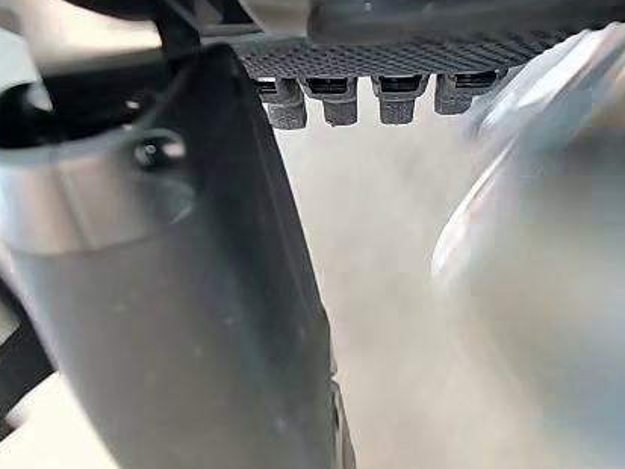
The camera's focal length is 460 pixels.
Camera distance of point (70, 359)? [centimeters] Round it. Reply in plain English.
In camera coordinates, point (70, 359) has a depth of 5 cm.
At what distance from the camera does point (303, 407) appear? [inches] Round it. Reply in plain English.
In camera coordinates, point (303, 407) has a depth of 2 in.
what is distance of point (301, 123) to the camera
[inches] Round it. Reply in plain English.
Point (301, 123) has a depth from the camera of 6 in.
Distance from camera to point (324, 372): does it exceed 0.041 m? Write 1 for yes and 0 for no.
1
